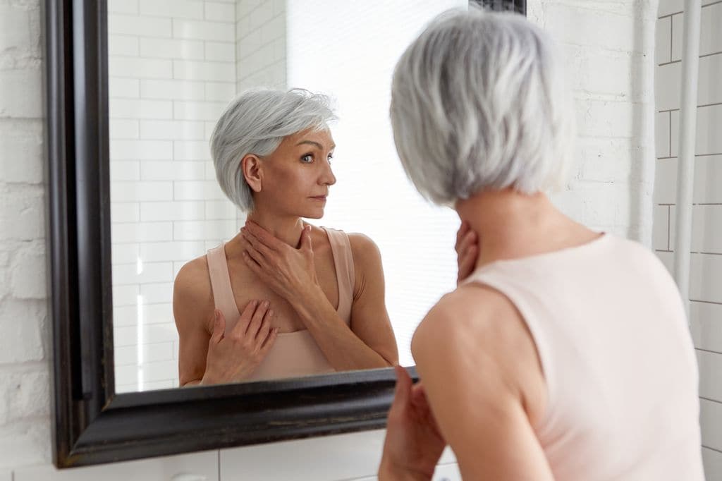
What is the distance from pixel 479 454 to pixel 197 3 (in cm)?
72

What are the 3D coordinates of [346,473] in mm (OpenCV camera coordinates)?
(-23, 366, 1169)

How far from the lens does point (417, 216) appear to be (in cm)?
123

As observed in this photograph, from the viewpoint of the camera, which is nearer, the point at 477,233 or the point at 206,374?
the point at 477,233

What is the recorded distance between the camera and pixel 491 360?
65cm

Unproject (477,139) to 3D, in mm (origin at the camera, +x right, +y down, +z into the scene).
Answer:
(109, -94, 699)

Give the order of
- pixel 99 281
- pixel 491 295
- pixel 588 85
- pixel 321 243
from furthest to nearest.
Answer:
1. pixel 588 85
2. pixel 321 243
3. pixel 99 281
4. pixel 491 295

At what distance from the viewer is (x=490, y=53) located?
2.29 ft

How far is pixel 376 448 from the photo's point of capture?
1199 mm

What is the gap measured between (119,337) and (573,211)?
0.87 metres

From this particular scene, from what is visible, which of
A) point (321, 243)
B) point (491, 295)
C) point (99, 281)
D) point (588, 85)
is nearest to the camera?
point (491, 295)

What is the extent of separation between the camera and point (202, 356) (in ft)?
3.43

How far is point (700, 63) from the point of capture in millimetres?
1682

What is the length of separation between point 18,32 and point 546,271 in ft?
2.42

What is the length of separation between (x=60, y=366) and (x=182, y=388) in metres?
0.16

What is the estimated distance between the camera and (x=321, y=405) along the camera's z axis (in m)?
1.09

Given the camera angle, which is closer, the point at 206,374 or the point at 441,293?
the point at 206,374

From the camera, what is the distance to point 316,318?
3.70ft

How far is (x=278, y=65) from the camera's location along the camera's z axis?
1.08 meters

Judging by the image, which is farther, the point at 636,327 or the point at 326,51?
the point at 326,51

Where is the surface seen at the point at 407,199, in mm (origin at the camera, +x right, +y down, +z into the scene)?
(76, -66, 1211)

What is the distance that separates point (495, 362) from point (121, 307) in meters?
0.55

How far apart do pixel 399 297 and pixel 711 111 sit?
3.07ft
